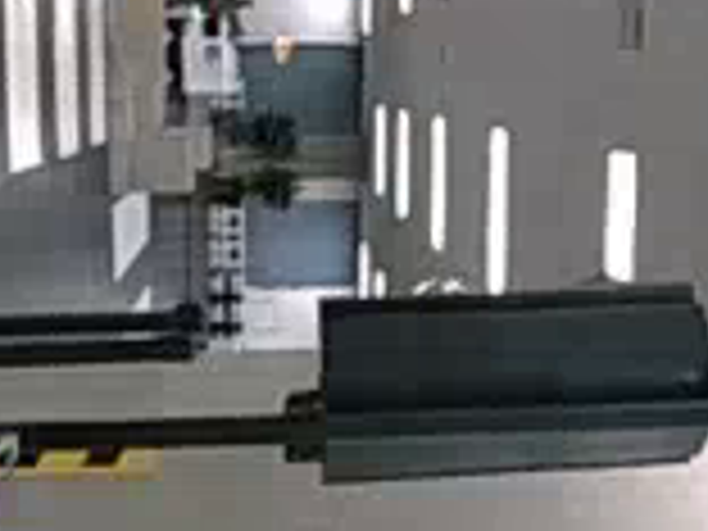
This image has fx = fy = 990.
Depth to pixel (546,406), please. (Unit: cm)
170.8 centimeters

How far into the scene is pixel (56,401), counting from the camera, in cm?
259.9 centimeters

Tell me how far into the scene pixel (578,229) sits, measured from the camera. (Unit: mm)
5068 millimeters

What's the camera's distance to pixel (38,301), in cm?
449.4 centimeters

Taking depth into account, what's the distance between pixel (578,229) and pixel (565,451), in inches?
133.7 inches

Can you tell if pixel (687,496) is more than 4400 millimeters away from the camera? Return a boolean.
false

